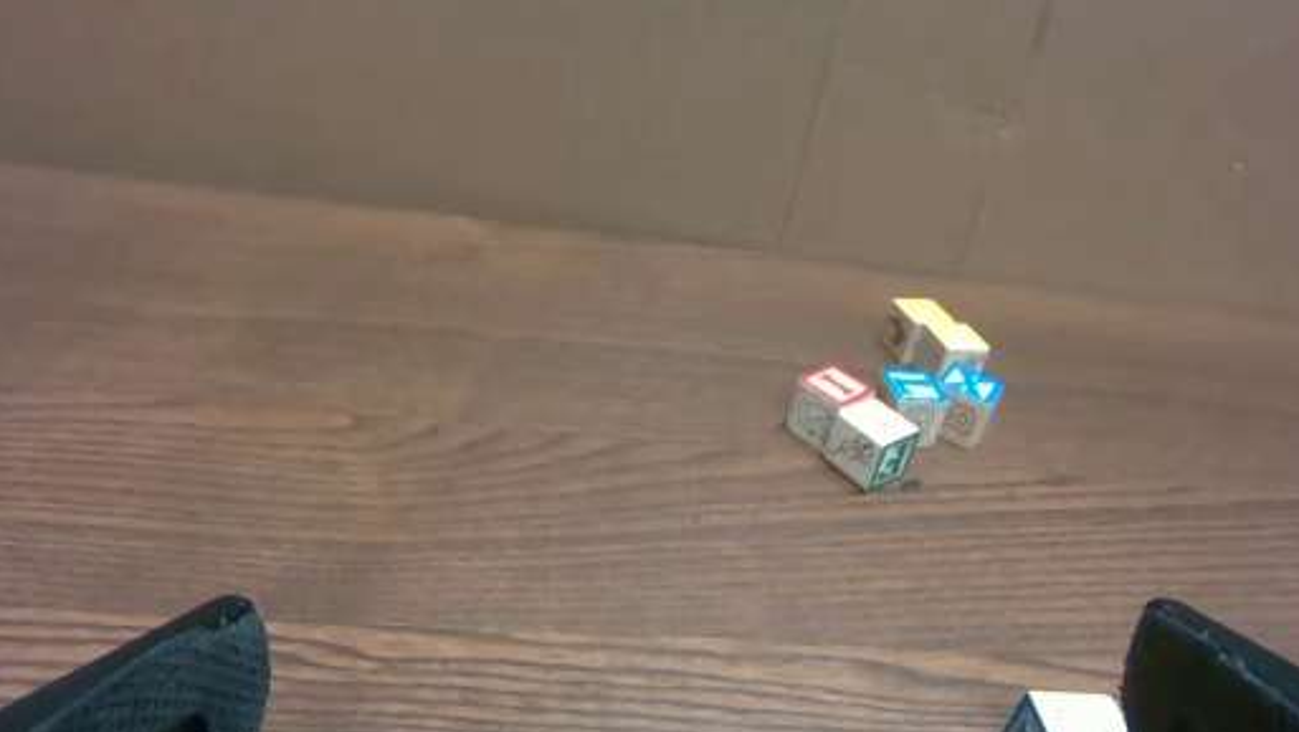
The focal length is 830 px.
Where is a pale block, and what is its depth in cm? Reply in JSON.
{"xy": [829, 388], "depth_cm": 41.4}
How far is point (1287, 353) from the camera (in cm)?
62.2
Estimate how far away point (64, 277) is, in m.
0.447
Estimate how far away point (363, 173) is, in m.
0.591
